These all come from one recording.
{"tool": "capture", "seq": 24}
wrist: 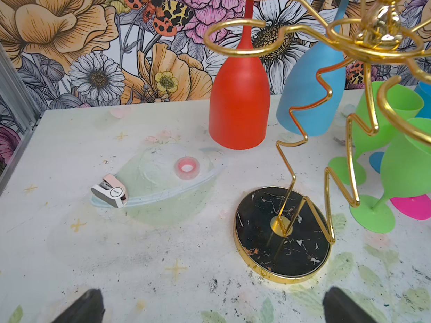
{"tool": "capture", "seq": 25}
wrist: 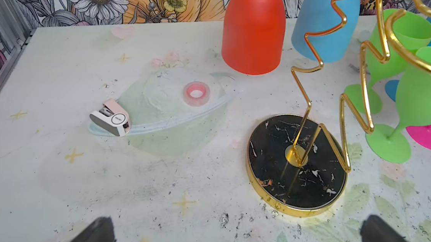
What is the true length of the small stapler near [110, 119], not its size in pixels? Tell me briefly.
My estimate is 6.0 centimetres.

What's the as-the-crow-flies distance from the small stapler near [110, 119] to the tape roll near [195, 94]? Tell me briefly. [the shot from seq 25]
Just about 14.9 centimetres.

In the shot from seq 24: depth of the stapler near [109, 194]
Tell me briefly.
Looks like 40.6 centimetres.

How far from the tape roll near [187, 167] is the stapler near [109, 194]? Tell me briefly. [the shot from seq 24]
About 15.2 centimetres apart.

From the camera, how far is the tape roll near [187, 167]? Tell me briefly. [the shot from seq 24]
About 47.8 centimetres from the camera.

